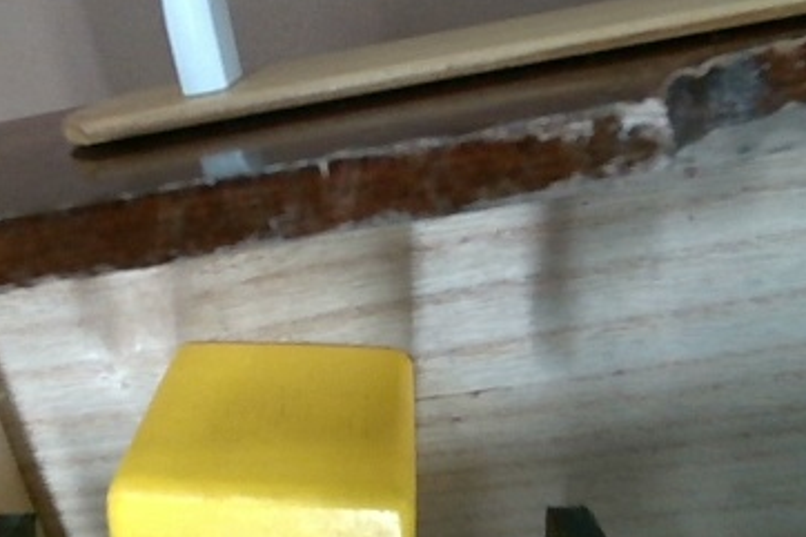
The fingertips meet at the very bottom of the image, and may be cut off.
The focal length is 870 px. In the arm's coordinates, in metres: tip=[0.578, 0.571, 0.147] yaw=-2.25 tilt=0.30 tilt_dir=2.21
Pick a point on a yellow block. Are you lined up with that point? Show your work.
Yellow block: pixel (270, 531)
Where the gripper would land: (294, 524)
Error right in the image: about 0.000 m
Error up in the image: about 0.019 m
Image right, in the arm's axes = (cos(yaw), sin(yaw)) = (cos(-2.25), sin(-2.25)) = (-0.628, -0.778)
Image up, in the arm's axes = (-sin(yaw), cos(yaw)) = (0.778, -0.628)
Move = error right * image right + error up * image up = 0.000 * (-0.628, -0.778) + 0.019 * (0.778, -0.628) = (0.015, -0.012) m
Target = tip + move = (0.578, 0.571) + (0.015, -0.012) = (0.593, 0.559) m
Distance to move = sqrt(0.015^2 + (-0.012)^2) = 0.019 m
Lined up (within 0.02 m)? 0.019 < 0.02, so yes
